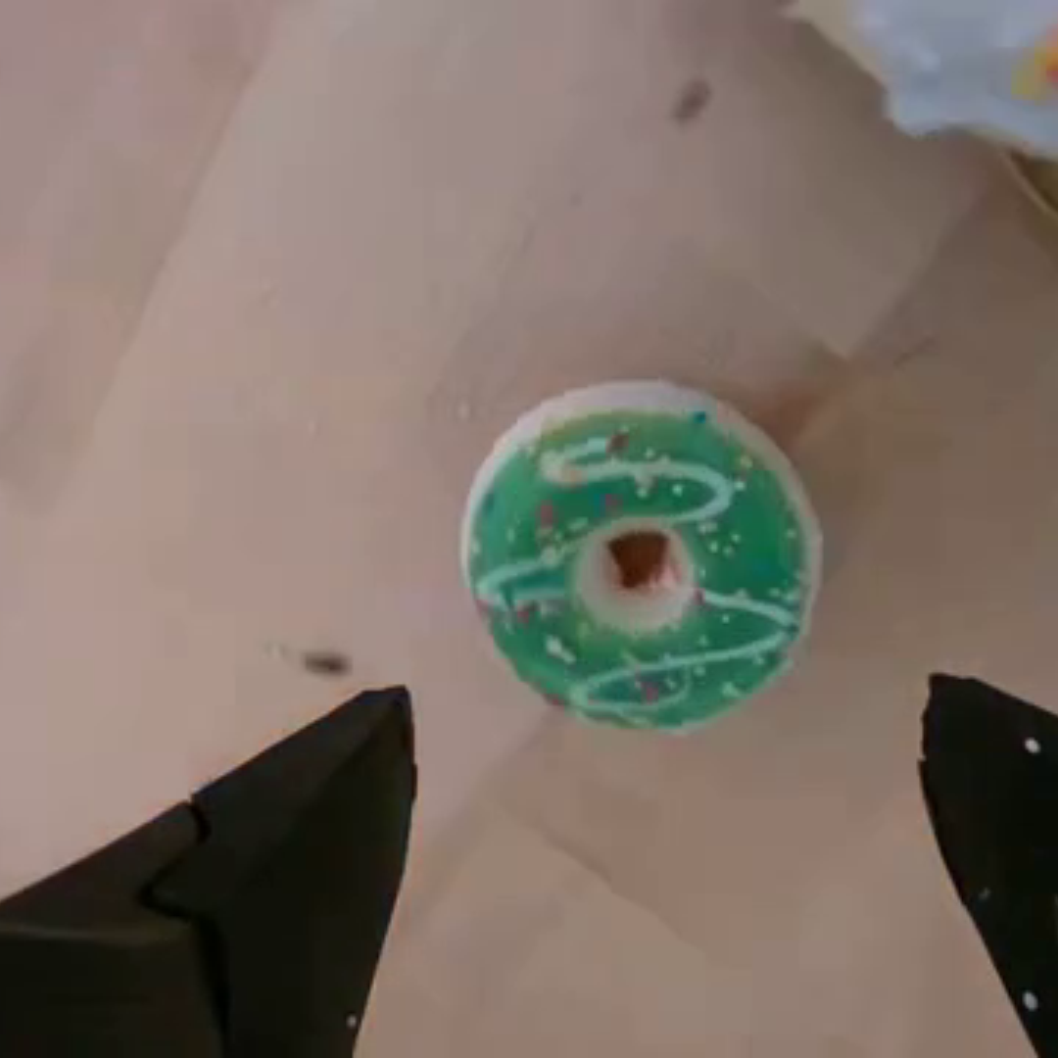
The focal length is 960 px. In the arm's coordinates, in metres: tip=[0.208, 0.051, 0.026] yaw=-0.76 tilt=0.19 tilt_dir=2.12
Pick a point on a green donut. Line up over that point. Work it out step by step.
Green donut: at (642, 574)
Going straight down, the gripper lands at: (675, 636)
Gap right in the image ≈ -0.005 m
Gap up in the image ≈ 0.006 m
Image right, in the arm's axes = (cos(yaw), sin(yaw)) = (cos(-0.76), sin(-0.76)) = (0.725, -0.689)
Image up, in the arm's axes = (-sin(yaw), cos(yaw)) = (0.689, 0.725)
Move = gap right × image right + gap up × image up = -0.005 × (0.725, -0.689) + 0.006 × (0.689, 0.725) = (0.001, 0.008) m
New position = tip + move = (0.208, 0.051) + (0.001, 0.008) = (0.209, 0.059) m
Distance to move = √(0.001² + 0.008²) = 0.008 m
Lined up already (within 0.02 m)? 0.008 < 0.02, so yes
